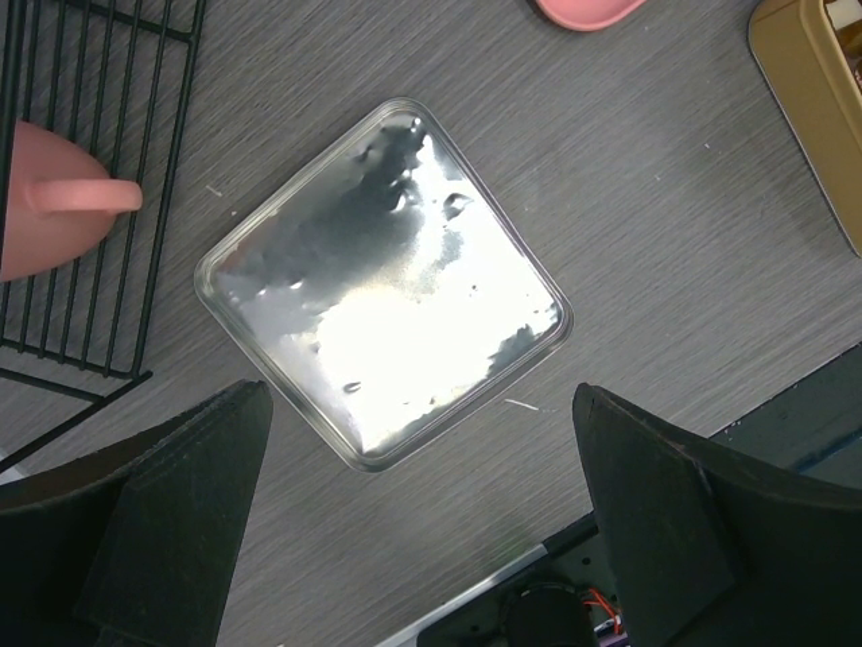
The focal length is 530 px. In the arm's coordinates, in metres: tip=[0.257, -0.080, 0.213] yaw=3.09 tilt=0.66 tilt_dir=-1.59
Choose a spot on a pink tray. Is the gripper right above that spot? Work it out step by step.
Pink tray: at (594, 20)
Going straight down, the gripper lands at: (428, 289)
Gap right in the image: about 0.094 m
Gap up in the image: about 0.156 m
Image right, in the arm's axes = (cos(yaw), sin(yaw)) = (cos(3.09), sin(3.09)) = (-0.999, 0.052)
Image up, in the arm's axes = (-sin(yaw), cos(yaw)) = (-0.052, -0.999)
Move = gap right * image right + gap up * image up = 0.094 * (-0.999, 0.052) + 0.156 * (-0.052, -0.999) = (-0.102, -0.151) m
Target = tip + move = (0.257, -0.080) + (-0.102, -0.151) = (0.155, -0.231) m
Distance to move = sqrt((-0.102)^2 + (-0.151)^2) = 0.182 m
Lined up (within 0.02 m)? 0.182 >= 0.02, so no
